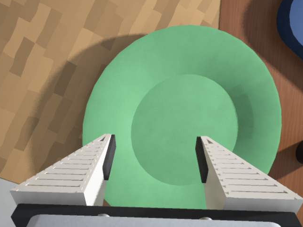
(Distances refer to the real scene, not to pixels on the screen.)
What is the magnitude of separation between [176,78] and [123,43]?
0.056m

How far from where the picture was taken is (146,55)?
185 millimetres

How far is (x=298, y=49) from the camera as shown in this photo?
0.728ft

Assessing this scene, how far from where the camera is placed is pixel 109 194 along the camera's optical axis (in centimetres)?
19.5

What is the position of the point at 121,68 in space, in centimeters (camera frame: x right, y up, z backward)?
(-2.4, 3.6, -18.2)

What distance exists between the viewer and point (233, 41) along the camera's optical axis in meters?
0.199

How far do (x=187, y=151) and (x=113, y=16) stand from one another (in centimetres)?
13.7

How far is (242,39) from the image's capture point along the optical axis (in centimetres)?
21.6

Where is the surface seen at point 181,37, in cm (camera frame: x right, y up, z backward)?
(2.5, 6.3, -18.9)

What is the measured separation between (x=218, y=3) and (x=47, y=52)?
155 millimetres

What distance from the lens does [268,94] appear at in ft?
0.709

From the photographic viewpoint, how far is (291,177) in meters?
0.254

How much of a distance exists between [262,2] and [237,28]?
35 millimetres

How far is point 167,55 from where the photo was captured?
0.191 m

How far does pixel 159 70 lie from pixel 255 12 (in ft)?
0.364

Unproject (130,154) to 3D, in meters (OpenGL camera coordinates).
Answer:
(-0.018, -0.036, -0.203)

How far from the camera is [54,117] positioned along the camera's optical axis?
18.9cm
